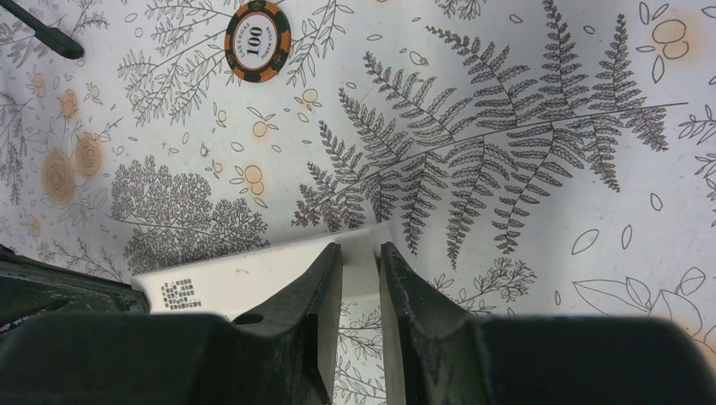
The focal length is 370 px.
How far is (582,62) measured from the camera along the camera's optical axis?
5.19 inches

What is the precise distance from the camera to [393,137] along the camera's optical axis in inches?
6.41

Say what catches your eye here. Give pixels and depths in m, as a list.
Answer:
- poker chip [257,29]: 0.182 m

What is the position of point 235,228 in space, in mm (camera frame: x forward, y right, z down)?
(204, -71, 12)

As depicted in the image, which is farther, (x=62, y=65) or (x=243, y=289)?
(x=62, y=65)

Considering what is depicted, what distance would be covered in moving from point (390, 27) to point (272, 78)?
2.55 inches

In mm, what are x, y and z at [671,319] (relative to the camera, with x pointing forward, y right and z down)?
(129, 111, 40)

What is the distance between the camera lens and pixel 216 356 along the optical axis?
0.107 feet

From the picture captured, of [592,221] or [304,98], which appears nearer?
[592,221]

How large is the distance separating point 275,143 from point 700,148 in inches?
6.76

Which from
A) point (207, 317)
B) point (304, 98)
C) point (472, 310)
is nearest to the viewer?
point (207, 317)

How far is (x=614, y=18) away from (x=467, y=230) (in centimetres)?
9.2

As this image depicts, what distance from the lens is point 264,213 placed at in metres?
0.195

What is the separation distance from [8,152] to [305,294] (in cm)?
33.7

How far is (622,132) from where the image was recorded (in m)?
0.129

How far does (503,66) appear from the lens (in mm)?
142

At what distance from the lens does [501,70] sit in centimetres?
14.3

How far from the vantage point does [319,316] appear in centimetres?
7.8
